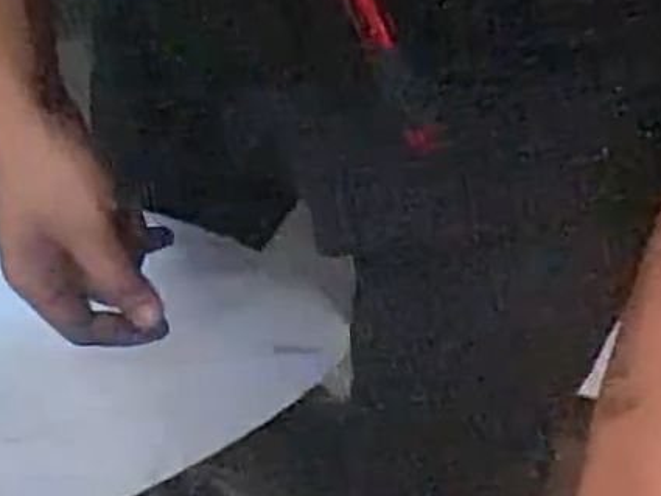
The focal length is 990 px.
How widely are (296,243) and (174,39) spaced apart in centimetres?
20.3

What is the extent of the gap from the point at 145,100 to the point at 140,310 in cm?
10.3

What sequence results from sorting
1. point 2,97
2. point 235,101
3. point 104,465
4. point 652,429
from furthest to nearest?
1. point 104,465
2. point 235,101
3. point 2,97
4. point 652,429

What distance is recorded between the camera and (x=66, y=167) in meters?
0.455

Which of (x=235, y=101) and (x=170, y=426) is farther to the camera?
(x=170, y=426)

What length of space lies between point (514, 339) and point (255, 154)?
18.9cm

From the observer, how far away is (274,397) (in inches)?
25.78

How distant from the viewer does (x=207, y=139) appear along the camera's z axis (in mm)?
505

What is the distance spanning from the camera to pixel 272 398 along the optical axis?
2.149 feet

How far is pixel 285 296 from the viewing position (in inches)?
25.99

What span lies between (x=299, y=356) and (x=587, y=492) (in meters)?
0.306

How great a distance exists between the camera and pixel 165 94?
0.494m

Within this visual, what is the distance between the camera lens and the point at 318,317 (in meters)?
0.668

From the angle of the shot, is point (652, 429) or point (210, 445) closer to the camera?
point (652, 429)

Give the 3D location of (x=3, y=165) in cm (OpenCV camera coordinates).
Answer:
(-15.0, -3.8, 45.5)

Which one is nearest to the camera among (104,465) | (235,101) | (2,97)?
(2,97)

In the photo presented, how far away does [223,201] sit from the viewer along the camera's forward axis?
0.521m

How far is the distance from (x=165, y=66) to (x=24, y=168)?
0.289 feet

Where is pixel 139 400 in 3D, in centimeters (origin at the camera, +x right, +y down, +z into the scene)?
(-12.1, 9.6, 61.6)

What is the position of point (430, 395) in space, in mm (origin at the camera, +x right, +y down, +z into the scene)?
(62, 93, 621)

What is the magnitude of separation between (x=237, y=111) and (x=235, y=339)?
192 millimetres

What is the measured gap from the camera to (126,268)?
1.546ft

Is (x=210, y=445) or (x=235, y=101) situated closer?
(x=235, y=101)
